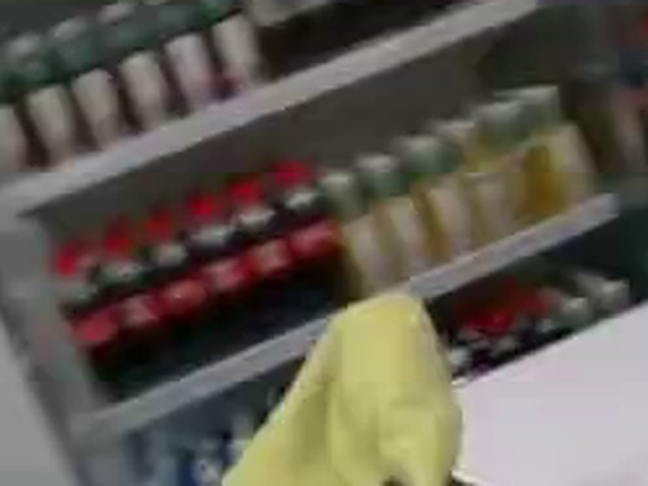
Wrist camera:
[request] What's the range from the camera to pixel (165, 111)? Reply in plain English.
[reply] Somewhere near 1.34 m.
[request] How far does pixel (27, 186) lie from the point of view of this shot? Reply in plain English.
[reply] Roughly 1.29 m from the viewpoint.
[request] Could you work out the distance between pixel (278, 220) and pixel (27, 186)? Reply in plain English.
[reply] The distance is about 0.37 m.
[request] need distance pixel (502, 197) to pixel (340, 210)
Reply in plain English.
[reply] 0.26 m
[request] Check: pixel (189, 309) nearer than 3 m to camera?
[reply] yes
